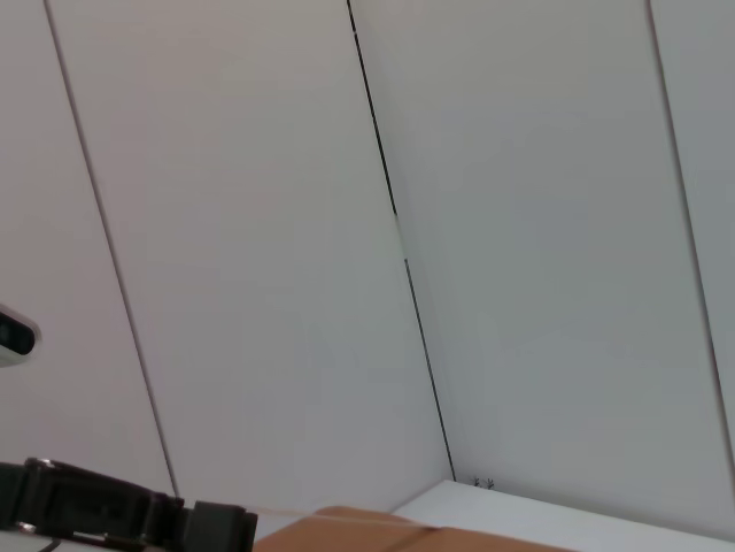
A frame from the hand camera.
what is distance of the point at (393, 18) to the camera roughly 944 mm
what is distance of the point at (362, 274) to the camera roughly 980 mm
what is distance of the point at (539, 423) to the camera roughly 917 mm
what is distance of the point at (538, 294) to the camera roughly 870 mm
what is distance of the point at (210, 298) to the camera roughly 837 mm
